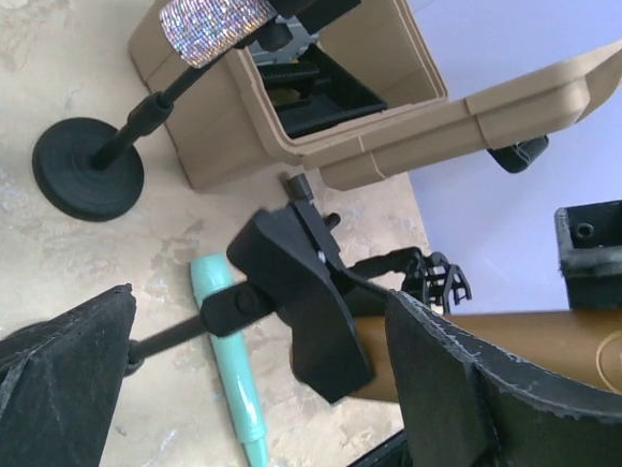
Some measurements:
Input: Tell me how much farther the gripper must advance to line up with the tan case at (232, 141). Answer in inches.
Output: 11.6 inches
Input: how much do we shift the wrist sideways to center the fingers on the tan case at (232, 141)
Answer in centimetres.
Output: 4.5 centimetres to the left
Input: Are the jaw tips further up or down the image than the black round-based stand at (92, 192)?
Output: down
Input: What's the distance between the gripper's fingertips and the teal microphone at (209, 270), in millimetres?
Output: 352 millimetres
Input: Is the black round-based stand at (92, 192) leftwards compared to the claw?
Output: yes
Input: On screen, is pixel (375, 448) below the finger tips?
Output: yes
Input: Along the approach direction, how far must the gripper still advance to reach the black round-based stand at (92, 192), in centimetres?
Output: 24.1 centimetres
